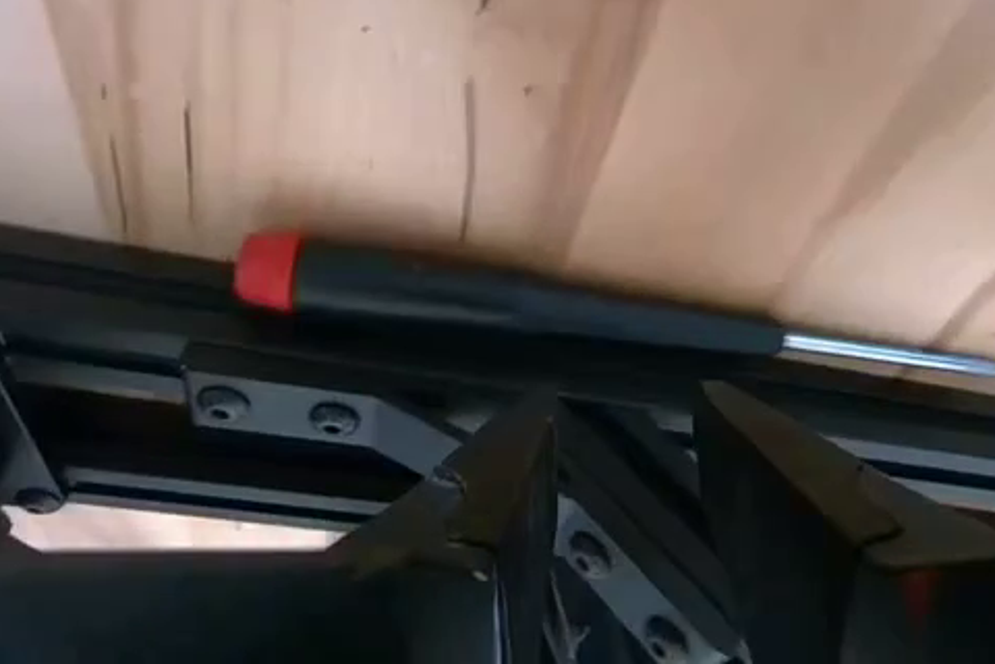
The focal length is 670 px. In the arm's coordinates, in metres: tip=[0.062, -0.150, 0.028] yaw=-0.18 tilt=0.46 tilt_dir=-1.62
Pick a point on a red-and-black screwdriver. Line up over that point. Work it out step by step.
Red-and-black screwdriver: at (498, 295)
Going straight down, the gripper lands at: (604, 275)
Offset right in the picture ≈ -0.020 m
Offset up in the picture ≈ 0.000 m
Picture right, in the arm's axes = (cos(yaw), sin(yaw)) = (cos(-0.18), sin(-0.18)) = (0.984, -0.179)
Picture up, in the arm's axes = (-sin(yaw), cos(yaw)) = (0.179, 0.984)
Move = offset right × picture right + offset up × picture up = -0.020 × (0.984, -0.179) + 0.000 × (0.179, 0.984) = (-0.020, 0.004) m
Goal = tip + move = (0.062, -0.150) + (-0.020, 0.004) = (0.042, -0.146) m
Distance to move = √((-0.020)² + 0.004²) = 0.02040 m
Already lined up (within 0.02 m)? 0.02040 ≥ 0.02, so no
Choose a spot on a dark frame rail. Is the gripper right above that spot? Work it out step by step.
Dark frame rail: at (40, 291)
Going straight down, the gripper lands at: (604, 275)
Offset right in the picture ≈ -0.101 m
Offset up in the picture ≈ 0.009 m (as if seen from straight overhead; perspective puts the point's pixel below the landing spot)
Picture right, in the arm's axes = (cos(yaw), sin(yaw)) = (cos(-0.18), sin(-0.18)) = (0.984, -0.179)
Picture up, in the arm's axes = (-sin(yaw), cos(yaw)) = (0.179, 0.984)
Move = offset right × picture right + offset up × picture up = -0.101 × (0.984, -0.179) + 0.009 × (0.179, 0.984) = (-0.098, 0.027) m
Goal = tip + move = (0.062, -0.150) + (-0.098, 0.027) = (-0.036, -0.123) m
Distance to move = √((-0.098)² + 0.027²) = 0.102 m
Lined up (within 0.02 m)? 0.102 ≥ 0.02, so no
